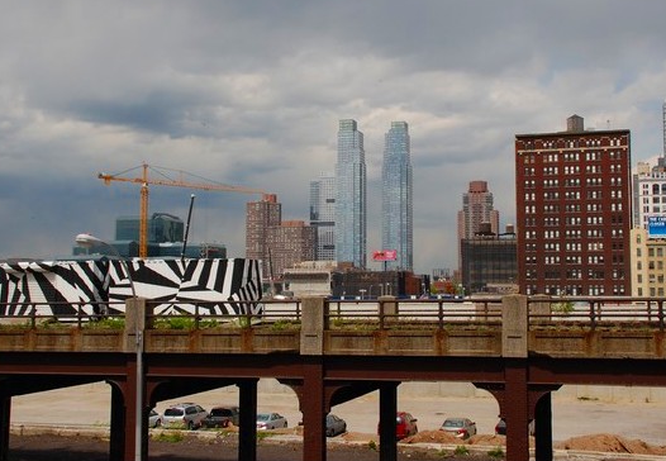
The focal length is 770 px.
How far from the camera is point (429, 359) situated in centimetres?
2113

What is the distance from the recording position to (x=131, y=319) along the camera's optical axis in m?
23.0

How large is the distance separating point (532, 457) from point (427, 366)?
818 inches

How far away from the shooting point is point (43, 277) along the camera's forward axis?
38564 mm

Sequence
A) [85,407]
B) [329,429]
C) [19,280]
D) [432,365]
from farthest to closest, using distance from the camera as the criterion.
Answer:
[85,407]
[329,429]
[19,280]
[432,365]

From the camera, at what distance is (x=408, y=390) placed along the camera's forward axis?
6932 cm

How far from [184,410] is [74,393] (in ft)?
86.6

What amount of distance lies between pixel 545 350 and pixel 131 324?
1189 cm

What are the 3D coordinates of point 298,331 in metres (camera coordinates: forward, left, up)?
(22.06, 0.99, -2.86)

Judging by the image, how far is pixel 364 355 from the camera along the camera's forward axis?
21.5 metres

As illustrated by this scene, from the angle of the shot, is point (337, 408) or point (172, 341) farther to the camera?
point (337, 408)

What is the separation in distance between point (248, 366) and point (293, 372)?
142 centimetres

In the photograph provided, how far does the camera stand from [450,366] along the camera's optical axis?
21.0 metres

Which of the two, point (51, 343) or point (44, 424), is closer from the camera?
point (51, 343)

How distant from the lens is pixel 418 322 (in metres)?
23.3

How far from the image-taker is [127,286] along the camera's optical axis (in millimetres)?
39755

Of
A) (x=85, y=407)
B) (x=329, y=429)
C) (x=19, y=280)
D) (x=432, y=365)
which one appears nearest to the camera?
(x=432, y=365)

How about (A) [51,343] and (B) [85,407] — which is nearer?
(A) [51,343]

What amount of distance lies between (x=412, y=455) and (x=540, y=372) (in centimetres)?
2092

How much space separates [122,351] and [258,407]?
3969 cm

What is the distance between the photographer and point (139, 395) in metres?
22.5

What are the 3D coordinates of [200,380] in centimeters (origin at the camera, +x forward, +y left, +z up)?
(2474, 421, -477)

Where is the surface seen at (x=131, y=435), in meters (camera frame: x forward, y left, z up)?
(22.99, 5.96, -6.03)
